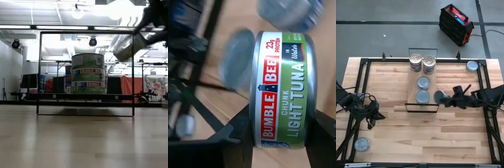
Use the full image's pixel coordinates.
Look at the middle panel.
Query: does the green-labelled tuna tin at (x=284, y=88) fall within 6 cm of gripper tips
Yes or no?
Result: yes
